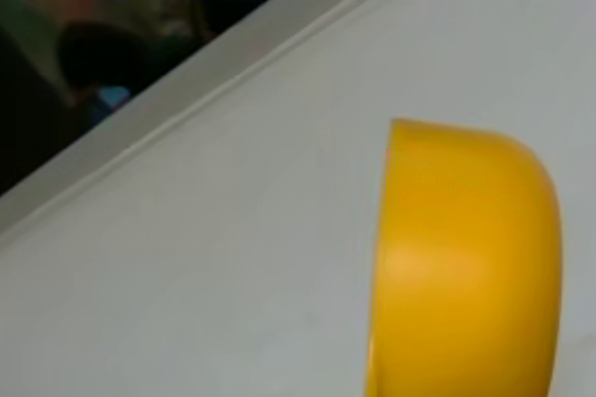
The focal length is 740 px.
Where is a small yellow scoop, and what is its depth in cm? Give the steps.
Pixel: (469, 242)
Edge pixels: (370, 327), (554, 343)
Span in pixels = √((554 − 370)² + (343 − 327)²) = 185 px
Physical span ≈ 2.7 cm
Depth = focal length × physical span / span in pixels = 740 × 2.7 / 185 = 10.8 cm
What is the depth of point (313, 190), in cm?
48.5
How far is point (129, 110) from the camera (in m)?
0.533
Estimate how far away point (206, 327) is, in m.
0.573
